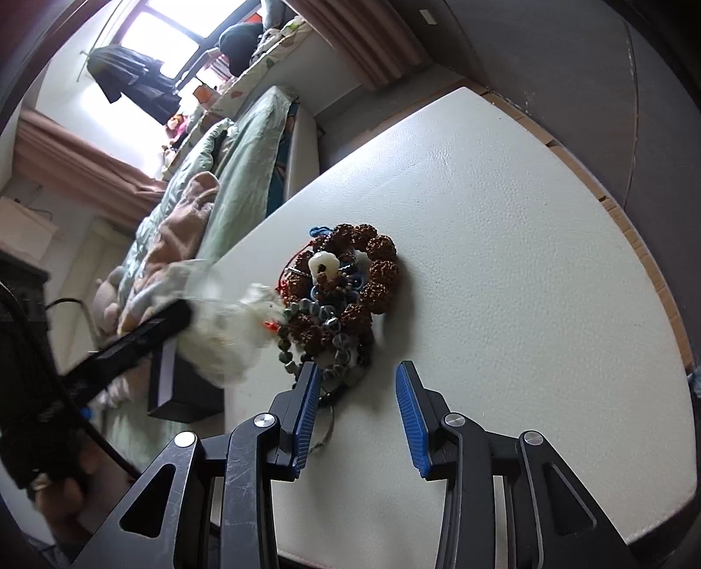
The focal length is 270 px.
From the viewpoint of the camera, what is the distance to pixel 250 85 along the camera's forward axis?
114.3 centimetres

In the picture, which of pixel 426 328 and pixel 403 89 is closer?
pixel 426 328

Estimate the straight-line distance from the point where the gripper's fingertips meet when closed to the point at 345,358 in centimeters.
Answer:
2.3

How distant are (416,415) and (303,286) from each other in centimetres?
13.2

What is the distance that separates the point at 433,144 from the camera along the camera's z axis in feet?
0.624

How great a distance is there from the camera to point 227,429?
221mm

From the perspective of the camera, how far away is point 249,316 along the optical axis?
0.150m

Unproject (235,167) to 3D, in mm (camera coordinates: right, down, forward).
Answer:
(-331, -371, 629)

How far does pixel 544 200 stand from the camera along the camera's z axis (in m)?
0.118

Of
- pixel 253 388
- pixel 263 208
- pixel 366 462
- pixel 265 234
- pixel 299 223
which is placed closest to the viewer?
pixel 366 462

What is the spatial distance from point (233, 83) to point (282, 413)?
6.188 feet

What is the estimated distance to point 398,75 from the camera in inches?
43.40

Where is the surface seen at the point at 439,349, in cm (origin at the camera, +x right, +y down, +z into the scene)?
(4.4, 2.5, 13.4)

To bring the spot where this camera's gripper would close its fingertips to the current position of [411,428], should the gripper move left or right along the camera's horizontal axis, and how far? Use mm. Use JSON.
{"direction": "right", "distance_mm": 18}

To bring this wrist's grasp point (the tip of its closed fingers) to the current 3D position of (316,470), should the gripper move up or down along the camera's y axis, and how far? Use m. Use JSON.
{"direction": "down", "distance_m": 0.073}

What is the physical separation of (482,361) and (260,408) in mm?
175

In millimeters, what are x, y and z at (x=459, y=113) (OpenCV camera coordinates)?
(93, -166, 183)

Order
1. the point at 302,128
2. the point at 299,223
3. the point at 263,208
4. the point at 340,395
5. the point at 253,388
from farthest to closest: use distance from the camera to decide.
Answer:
the point at 302,128
the point at 263,208
the point at 299,223
the point at 253,388
the point at 340,395

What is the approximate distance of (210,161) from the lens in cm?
72.7

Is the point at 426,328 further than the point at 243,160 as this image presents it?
No

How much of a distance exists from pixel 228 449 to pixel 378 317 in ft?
0.390

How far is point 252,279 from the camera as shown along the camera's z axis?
286 mm

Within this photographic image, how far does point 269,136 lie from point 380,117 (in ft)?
2.139

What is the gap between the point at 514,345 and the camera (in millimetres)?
109

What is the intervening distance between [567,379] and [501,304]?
50 millimetres

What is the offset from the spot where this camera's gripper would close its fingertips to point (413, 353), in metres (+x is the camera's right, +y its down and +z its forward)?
(0.031, -0.008, 0.013)

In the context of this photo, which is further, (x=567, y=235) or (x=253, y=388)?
(x=253, y=388)
